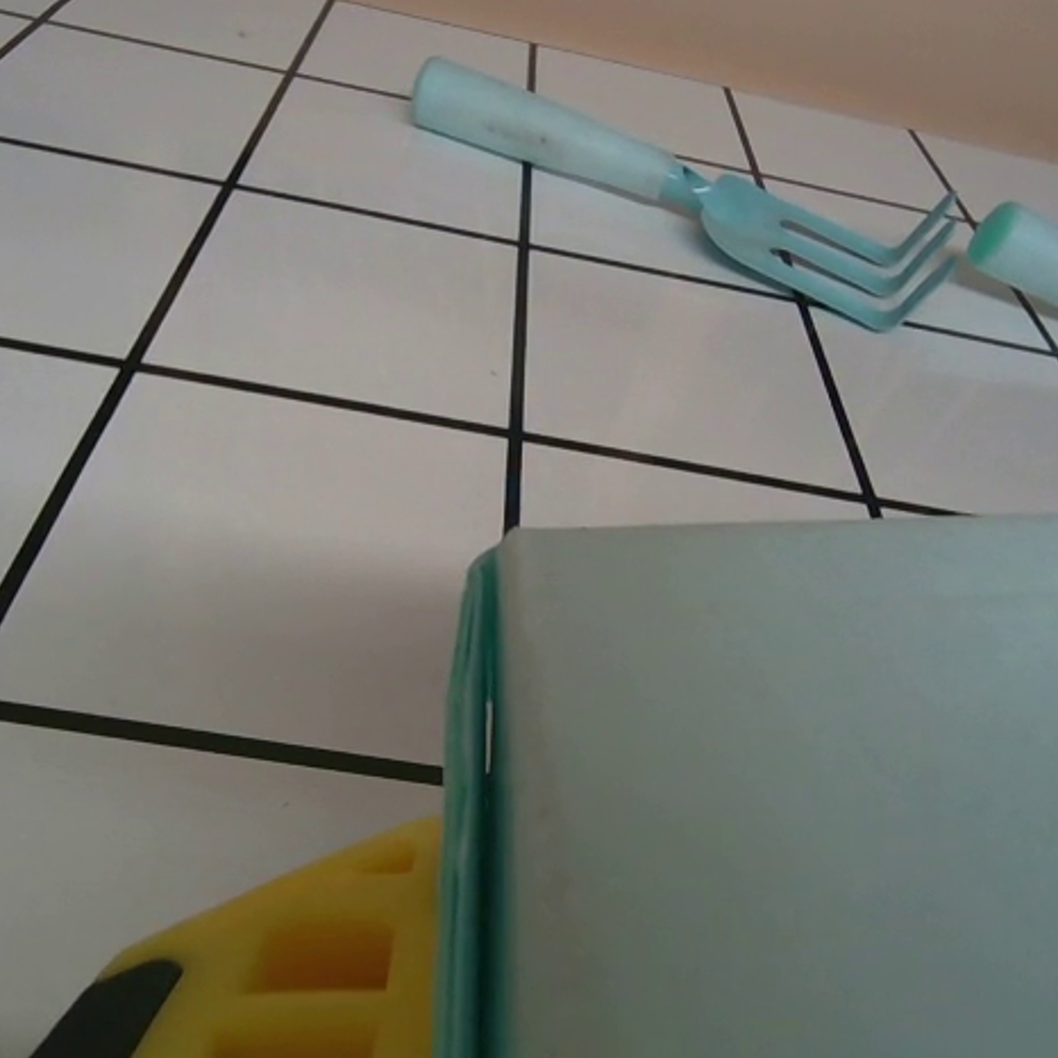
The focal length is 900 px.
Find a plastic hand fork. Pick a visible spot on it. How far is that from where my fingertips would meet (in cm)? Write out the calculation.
Where the fingertips would meet: at (495, 861), depth ≈ 9.4 cm
Plastic hand fork: at (861, 278), depth ≈ 32.9 cm
Forward = object depth - fingertip depth = 32.9 - 9.4 = 23.5 cm
Right of the fingertips ≈ 13.9 cm
Down from the fingertips ≈ -12.9 cm
Distance = √(forward² + right² + down²) = √(23.5² + 13.9² + (-12.9)²) = 30.2 cm
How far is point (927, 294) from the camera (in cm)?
32.1
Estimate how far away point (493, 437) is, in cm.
23.3
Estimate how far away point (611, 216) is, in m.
0.330
